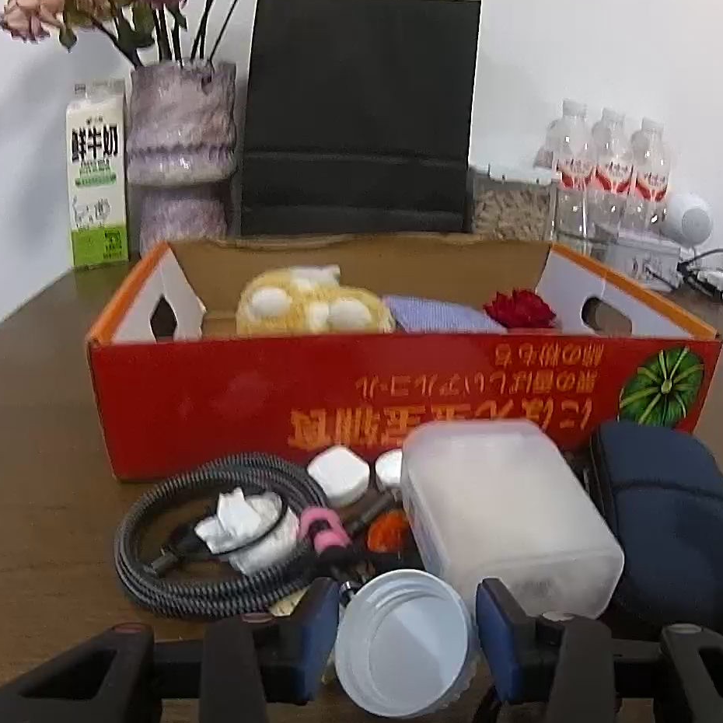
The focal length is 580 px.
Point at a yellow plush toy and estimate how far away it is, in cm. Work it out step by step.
Pixel: (306, 303)
Opposite edges: (238, 302), (381, 299)
Apparent span = √((381 - 238)² + (302 - 299)²) = 143 px
Actual span ≈ 9.0 cm
Distance = focal length · actual span / apparent span = 580 · 9.0 / 143 = 36.5 cm
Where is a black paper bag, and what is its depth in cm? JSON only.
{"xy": [361, 117], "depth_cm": 56.6}
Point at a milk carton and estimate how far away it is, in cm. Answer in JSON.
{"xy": [98, 179], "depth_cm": 56.2}
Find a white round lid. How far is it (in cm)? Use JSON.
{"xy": [403, 653], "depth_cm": 13.9}
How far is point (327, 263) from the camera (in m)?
0.442
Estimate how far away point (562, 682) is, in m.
0.080
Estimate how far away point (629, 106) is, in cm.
67.7
